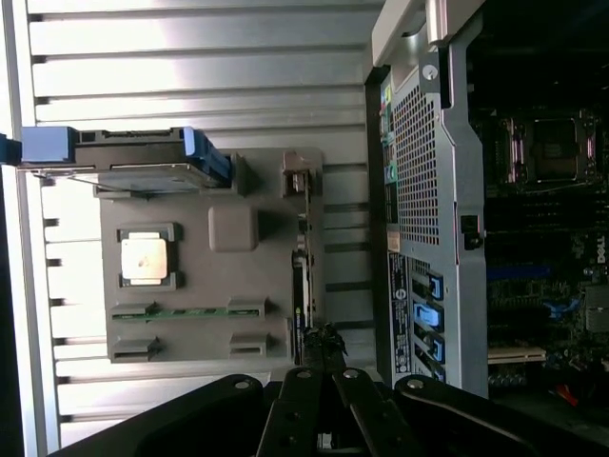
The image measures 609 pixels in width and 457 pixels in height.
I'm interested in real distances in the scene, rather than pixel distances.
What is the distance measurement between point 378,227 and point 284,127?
0.135m

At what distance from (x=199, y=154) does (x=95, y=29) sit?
262mm

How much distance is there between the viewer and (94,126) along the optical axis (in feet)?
1.212

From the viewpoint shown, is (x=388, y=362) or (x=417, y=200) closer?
(x=417, y=200)

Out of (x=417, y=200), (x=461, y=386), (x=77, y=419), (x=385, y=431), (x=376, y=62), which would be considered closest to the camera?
(x=385, y=431)

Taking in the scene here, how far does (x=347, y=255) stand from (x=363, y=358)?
0.106 metres

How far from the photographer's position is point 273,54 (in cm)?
37.1

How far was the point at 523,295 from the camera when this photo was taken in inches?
14.47

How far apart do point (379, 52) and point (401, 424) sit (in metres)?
0.293

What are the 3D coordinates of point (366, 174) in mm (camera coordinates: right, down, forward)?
(63, -58, 376)

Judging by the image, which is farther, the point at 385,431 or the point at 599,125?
the point at 599,125

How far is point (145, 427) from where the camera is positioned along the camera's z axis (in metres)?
0.081

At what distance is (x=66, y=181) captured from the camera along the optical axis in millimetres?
370

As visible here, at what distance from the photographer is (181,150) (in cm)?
21.8

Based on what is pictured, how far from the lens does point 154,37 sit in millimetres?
368

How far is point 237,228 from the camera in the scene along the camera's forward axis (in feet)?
0.756

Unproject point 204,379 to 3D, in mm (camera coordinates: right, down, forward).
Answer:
(-101, 149, 379)

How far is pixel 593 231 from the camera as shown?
14.44 inches

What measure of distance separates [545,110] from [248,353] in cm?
36.9

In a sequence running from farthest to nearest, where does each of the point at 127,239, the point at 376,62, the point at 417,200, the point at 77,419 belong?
1. the point at 77,419
2. the point at 127,239
3. the point at 376,62
4. the point at 417,200

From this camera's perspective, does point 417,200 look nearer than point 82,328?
Yes

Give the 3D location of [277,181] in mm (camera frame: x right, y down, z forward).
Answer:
(-26, -51, 370)

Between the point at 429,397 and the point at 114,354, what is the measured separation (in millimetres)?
335
